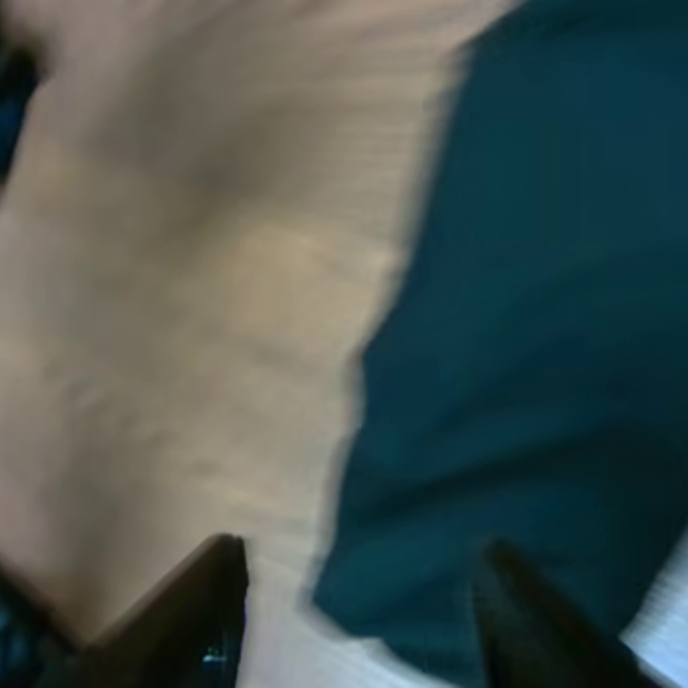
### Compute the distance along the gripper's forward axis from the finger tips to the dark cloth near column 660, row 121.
Close to 18.6cm.

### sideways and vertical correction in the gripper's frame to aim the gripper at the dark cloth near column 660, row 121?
It's 11.9cm right and 4.9cm up.

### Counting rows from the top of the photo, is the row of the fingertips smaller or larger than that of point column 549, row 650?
The row number is smaller for the fingertips.

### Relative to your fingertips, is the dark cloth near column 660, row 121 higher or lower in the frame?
The dark cloth near column 660, row 121 is higher in the frame.

